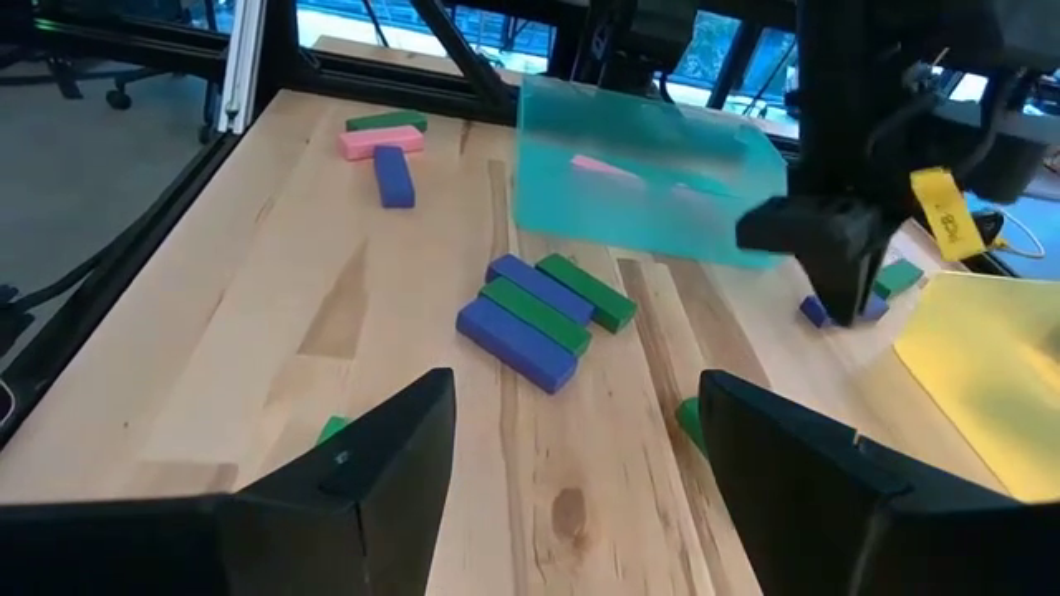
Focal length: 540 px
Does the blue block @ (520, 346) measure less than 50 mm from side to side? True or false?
true
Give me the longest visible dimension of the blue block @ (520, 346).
~77 mm
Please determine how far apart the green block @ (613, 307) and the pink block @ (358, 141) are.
~271 mm
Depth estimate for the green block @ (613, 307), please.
~367 mm
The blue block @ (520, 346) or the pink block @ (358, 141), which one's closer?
the blue block
